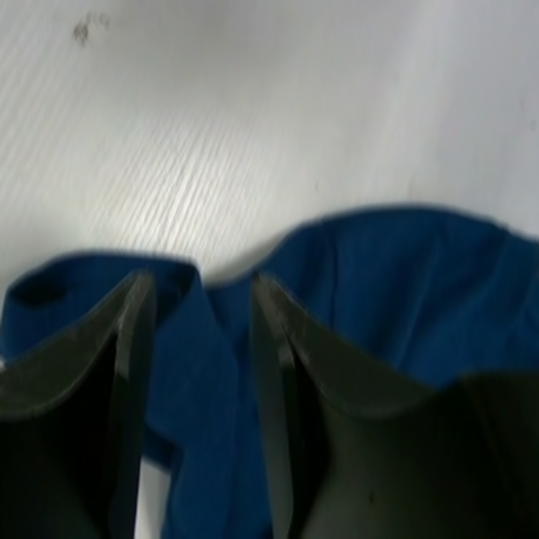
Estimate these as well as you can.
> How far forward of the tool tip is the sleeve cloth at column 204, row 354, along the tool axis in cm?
3.4
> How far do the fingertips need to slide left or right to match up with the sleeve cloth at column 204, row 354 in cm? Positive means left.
-0.2
